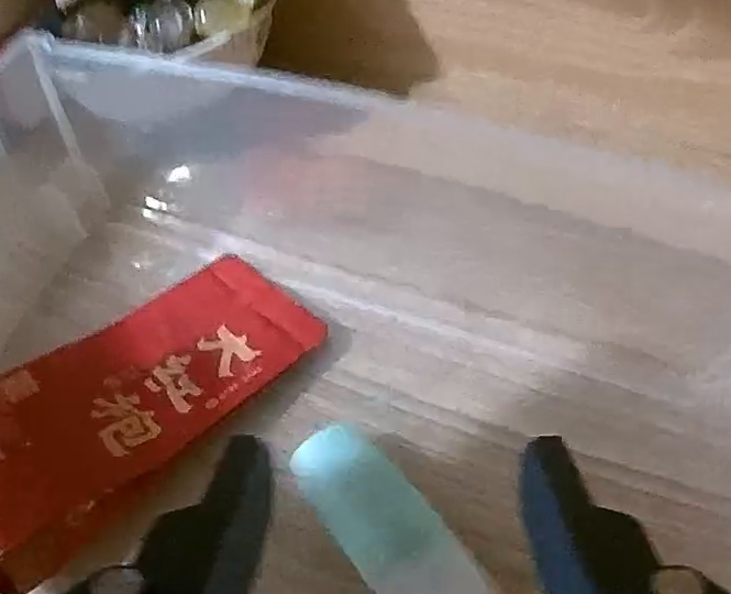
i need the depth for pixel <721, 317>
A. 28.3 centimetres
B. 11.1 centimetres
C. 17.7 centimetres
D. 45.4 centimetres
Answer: C
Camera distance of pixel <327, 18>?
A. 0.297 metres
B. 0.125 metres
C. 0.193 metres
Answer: A
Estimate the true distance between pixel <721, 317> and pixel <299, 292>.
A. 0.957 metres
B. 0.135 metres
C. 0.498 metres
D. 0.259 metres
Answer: B
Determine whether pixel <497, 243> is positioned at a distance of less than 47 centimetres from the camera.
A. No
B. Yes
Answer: B
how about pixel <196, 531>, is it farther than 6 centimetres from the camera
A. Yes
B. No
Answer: A
